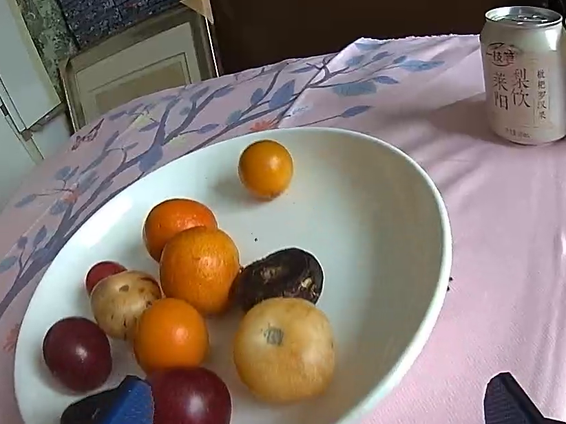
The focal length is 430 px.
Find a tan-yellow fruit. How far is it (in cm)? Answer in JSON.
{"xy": [284, 352], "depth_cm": 15.3}
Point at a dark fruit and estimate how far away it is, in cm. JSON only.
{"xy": [74, 346], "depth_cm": 18.5}
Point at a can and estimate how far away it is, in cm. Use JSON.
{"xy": [525, 42], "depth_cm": 21.5}
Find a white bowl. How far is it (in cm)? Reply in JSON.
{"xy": [361, 206], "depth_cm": 24.5}
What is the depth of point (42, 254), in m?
0.347
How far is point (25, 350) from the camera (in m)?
0.203
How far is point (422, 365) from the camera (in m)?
0.177
